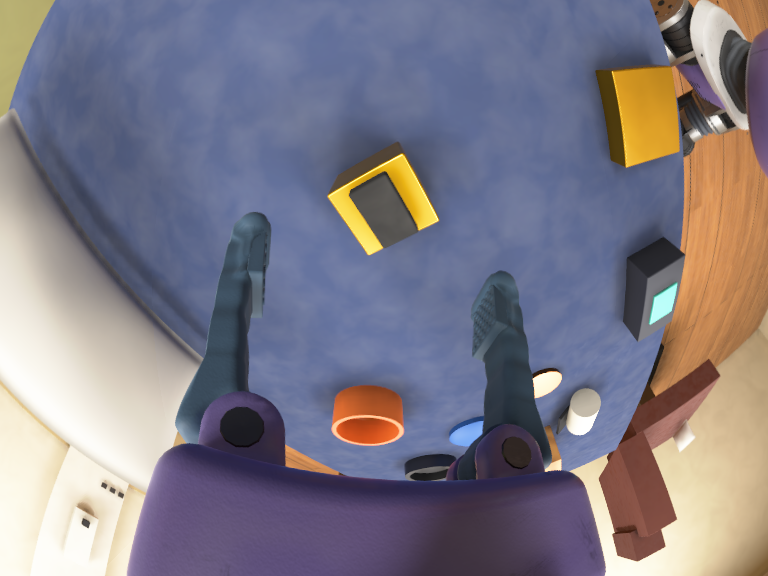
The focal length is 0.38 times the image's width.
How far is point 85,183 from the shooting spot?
0.733 ft

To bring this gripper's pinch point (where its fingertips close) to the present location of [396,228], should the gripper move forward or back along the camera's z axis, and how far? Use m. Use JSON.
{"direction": "forward", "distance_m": 0.072}

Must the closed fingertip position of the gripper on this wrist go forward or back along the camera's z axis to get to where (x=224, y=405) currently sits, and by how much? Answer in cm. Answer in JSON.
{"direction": "back", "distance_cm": 8.3}

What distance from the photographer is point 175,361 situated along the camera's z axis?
1.019ft

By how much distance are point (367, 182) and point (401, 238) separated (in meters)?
0.048

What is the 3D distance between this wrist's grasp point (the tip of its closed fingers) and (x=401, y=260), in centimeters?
17.4

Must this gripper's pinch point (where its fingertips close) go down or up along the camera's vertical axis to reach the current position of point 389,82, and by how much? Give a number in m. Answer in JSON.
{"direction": "up", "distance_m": 0.160}

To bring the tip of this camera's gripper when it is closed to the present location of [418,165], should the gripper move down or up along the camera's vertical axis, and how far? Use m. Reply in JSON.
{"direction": "up", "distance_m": 0.100}

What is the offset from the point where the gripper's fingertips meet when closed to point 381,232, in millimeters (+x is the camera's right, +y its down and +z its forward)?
(0, -30, 74)

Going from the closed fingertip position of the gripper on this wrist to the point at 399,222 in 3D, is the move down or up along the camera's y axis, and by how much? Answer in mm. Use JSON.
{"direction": "up", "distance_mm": 36}

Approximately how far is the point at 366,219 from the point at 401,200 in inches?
1.10

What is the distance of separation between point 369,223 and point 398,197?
28 mm

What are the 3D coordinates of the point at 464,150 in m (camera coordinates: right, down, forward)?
(0.072, -0.123, 0.238)

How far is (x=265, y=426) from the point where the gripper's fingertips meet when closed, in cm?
9.4

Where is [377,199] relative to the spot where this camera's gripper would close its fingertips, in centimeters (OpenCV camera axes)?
(-0.3, -5.0, 5.9)

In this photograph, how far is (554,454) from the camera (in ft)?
1.687

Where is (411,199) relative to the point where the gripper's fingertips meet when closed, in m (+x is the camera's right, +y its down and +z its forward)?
(0.022, -0.054, 0.071)

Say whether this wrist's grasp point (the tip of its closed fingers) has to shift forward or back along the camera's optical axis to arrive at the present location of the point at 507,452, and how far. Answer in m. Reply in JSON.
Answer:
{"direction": "back", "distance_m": 0.076}

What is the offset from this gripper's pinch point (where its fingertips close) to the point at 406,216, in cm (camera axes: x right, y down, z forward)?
(1.8, -4.0, 6.7)

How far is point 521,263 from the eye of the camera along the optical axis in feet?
1.017
